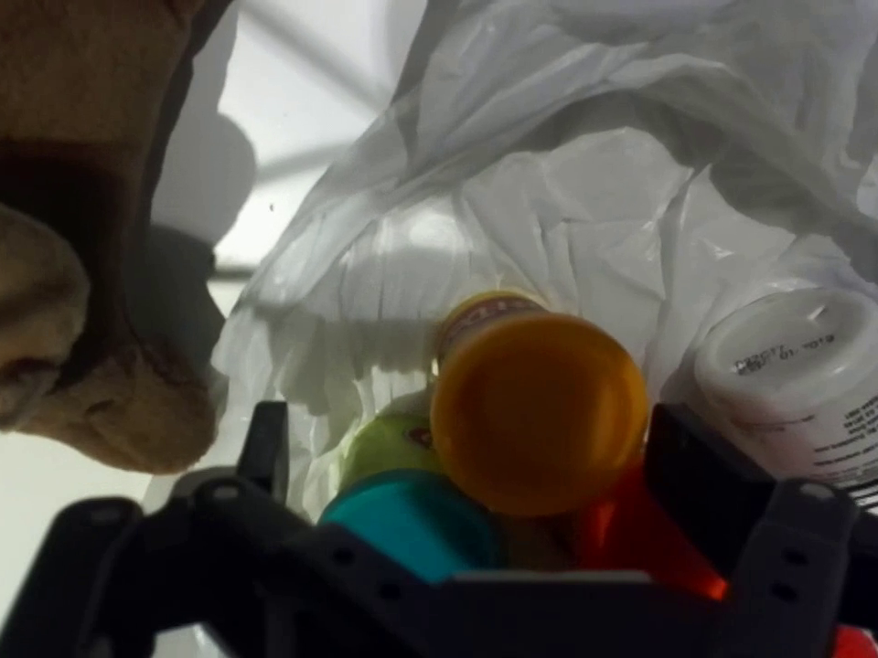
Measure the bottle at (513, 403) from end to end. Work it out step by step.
Actual size ≈ 4.8 cm
Edge pixels: (434, 397), (648, 415)
Size in pixels = √((648 - 434)² + (415 - 397)²) = 215 px
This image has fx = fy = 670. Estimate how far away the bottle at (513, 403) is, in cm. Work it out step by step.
Distance from the camera = focal length × actual size / size in pixels = 670 × 4.8 / 215 = 15.0 cm
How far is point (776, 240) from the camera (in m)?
0.194
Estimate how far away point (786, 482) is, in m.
0.119
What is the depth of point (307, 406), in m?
0.190
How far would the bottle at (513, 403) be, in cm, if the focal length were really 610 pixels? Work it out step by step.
Distance from the camera = focal length × actual size / size in pixels = 610 × 4.8 / 215 = 13.6 cm
